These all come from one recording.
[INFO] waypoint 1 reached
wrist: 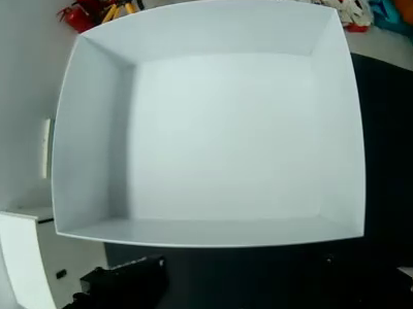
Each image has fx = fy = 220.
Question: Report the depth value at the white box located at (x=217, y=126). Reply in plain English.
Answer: Approximately 353 mm.

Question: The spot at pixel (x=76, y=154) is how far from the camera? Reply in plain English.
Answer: The depth is 297 mm.

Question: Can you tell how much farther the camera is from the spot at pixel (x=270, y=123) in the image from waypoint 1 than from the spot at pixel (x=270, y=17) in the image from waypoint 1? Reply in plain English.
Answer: That's about 85 mm.

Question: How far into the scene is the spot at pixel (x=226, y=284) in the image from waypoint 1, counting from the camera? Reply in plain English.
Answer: Approximately 318 mm.

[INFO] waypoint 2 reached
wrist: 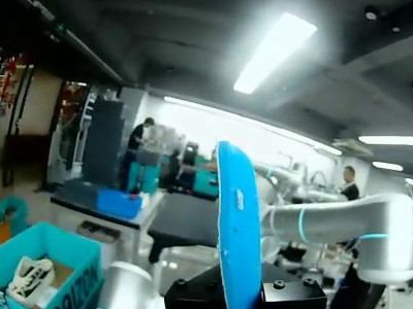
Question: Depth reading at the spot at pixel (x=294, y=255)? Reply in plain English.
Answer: 2106 mm or so.

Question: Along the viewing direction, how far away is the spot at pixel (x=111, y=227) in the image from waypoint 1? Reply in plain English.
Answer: The depth is 284 mm.

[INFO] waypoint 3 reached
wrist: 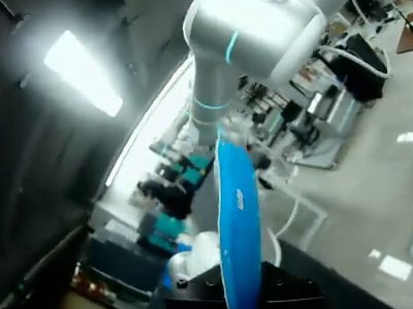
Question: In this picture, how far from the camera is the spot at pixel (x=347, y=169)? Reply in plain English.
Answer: Depth: 1482 mm.

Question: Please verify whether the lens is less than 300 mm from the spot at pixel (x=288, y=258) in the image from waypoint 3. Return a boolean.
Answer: false

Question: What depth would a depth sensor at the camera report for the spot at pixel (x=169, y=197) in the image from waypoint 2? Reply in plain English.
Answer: Close to 2198 mm.

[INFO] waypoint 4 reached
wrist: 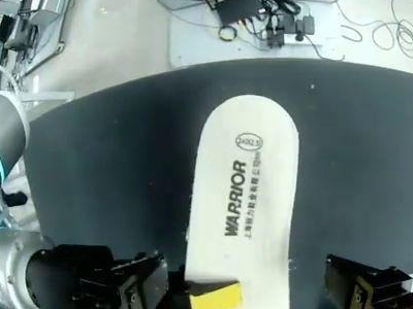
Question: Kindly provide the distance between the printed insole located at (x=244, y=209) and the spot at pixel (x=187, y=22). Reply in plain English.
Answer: 1038 mm or so.

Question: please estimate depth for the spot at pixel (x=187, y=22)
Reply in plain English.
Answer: Roughly 911 mm from the viewpoint.

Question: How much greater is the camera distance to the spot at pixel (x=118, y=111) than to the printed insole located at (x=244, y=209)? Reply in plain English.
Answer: The spot at pixel (x=118, y=111) is 197 mm farther back.

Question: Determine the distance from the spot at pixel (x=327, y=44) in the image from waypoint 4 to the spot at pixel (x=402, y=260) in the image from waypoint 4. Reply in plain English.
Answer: They're about 877 mm apart.

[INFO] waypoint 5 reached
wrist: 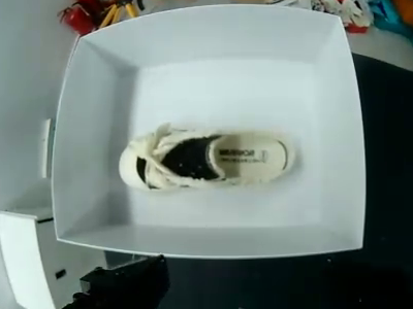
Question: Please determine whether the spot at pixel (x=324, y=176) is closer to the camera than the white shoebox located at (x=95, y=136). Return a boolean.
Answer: true

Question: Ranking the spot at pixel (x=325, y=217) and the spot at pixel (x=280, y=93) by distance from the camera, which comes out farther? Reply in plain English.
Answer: I'd go with the spot at pixel (x=280, y=93).

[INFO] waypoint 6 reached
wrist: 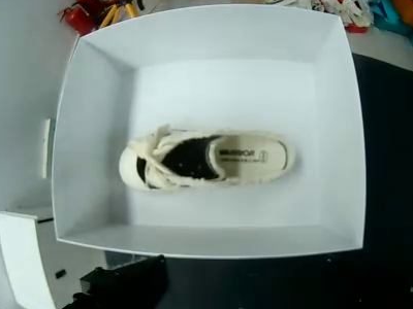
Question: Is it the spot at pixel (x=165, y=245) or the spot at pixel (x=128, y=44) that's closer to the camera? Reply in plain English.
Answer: The spot at pixel (x=165, y=245).

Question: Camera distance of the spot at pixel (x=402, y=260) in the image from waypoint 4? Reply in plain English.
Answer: The camera is 236 mm from the spot at pixel (x=402, y=260) in the image from waypoint 4.

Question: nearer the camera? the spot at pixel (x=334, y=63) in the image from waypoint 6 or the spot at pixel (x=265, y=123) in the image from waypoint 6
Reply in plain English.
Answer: The nearer one is the spot at pixel (x=334, y=63) in the image from waypoint 6.

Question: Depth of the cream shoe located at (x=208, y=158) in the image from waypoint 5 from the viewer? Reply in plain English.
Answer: Somewhere near 263 mm.

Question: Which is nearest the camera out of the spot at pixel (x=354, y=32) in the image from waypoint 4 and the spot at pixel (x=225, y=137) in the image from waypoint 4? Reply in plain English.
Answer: It looks like the spot at pixel (x=225, y=137) in the image from waypoint 4 is nearer.

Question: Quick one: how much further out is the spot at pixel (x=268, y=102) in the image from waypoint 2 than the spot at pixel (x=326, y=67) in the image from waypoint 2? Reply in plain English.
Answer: 2142 mm.

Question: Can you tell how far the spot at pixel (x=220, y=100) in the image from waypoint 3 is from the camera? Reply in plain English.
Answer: That's 436 mm.

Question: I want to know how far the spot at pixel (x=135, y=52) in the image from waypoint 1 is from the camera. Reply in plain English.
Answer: Around 356 mm.

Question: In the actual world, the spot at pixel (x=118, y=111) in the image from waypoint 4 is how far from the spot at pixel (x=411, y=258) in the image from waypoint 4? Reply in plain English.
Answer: Somewhere around 583 mm.

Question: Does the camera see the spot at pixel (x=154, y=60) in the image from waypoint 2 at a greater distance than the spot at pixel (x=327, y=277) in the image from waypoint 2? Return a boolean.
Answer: true

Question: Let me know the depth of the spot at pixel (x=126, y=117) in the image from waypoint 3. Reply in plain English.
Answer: It's 4917 mm away.

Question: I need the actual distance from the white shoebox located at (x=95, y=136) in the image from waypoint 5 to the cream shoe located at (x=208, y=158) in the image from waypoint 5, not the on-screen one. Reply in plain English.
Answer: They're about 213 mm apart.

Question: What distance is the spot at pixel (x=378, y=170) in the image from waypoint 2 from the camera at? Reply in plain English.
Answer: Around 4709 mm.

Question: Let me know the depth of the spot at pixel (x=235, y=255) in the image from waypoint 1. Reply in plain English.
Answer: Its depth is about 322 mm.

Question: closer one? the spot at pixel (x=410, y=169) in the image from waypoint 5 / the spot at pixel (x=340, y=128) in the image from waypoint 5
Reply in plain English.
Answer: Pretty sure it's the spot at pixel (x=340, y=128) in the image from waypoint 5.

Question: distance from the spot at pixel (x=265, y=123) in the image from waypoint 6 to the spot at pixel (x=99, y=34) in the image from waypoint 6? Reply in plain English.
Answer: Looks like 308 mm.

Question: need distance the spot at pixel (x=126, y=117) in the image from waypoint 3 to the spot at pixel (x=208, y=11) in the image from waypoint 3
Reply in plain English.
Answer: Around 5100 mm, point to point.

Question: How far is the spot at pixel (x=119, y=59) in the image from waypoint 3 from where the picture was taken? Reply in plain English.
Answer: 3314 mm or so.

